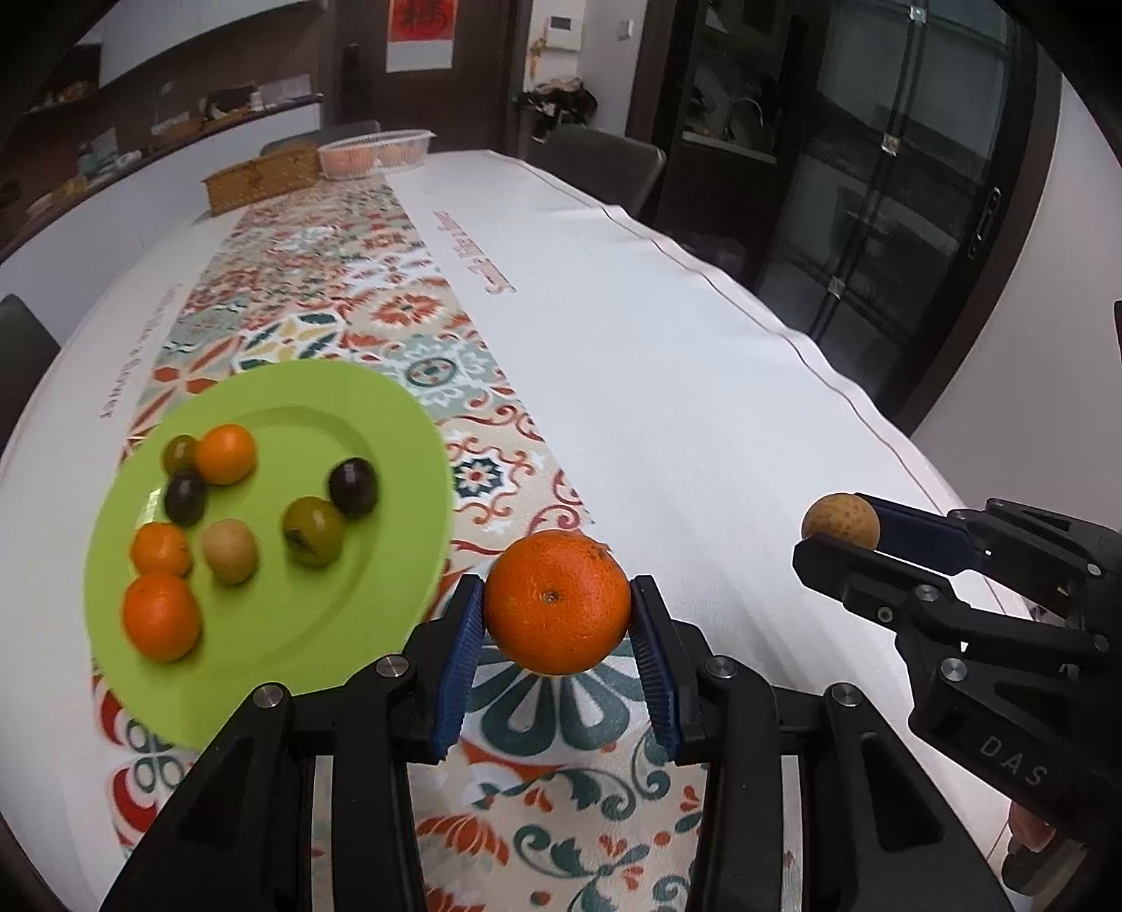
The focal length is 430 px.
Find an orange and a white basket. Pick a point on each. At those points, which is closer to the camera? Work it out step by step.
Orange: at (555, 593), depth ≈ 10.1 cm
White basket: at (399, 150), depth ≈ 65.8 cm
Comparison: 10.1 < 65.8
Answer: orange
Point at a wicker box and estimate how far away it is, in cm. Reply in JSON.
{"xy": [289, 169], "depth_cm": 59.3}
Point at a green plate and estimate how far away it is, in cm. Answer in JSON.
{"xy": [306, 628], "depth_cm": 14.6}
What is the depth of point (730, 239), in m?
2.035
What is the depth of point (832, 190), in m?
0.865
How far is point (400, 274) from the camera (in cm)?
35.0
